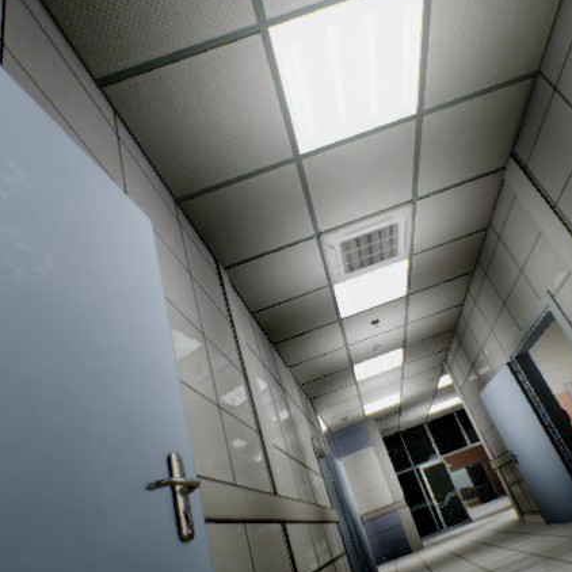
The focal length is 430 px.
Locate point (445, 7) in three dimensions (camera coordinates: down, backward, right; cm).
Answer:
(-172, -271, 100)

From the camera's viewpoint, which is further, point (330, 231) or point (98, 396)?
point (330, 231)

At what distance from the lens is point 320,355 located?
6.83 metres

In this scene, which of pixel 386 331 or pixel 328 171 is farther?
pixel 386 331

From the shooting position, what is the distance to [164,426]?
1.23 metres

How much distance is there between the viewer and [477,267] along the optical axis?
18.7 ft

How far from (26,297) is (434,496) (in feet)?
47.5

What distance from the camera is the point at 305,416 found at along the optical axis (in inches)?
269

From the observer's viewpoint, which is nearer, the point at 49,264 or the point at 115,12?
the point at 49,264

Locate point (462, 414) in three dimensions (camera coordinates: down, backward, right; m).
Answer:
(4.40, -14.09, 6.07)

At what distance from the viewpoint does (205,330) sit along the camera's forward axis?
2.89 meters

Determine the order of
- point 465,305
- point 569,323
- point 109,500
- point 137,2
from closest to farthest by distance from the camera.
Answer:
point 109,500
point 137,2
point 569,323
point 465,305

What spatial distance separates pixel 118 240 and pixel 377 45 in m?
2.23

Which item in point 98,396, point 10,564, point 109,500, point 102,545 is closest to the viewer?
point 10,564

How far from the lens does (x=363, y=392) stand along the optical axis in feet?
30.3

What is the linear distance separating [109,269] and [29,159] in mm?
333

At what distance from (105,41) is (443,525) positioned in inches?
560

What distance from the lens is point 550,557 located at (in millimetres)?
3716

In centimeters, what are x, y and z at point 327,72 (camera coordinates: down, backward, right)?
(-137, -287, 28)

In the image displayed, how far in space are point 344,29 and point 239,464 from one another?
2.66 m

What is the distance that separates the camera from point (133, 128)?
2.86m

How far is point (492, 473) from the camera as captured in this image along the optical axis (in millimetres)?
24029

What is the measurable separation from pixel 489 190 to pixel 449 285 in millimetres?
1893
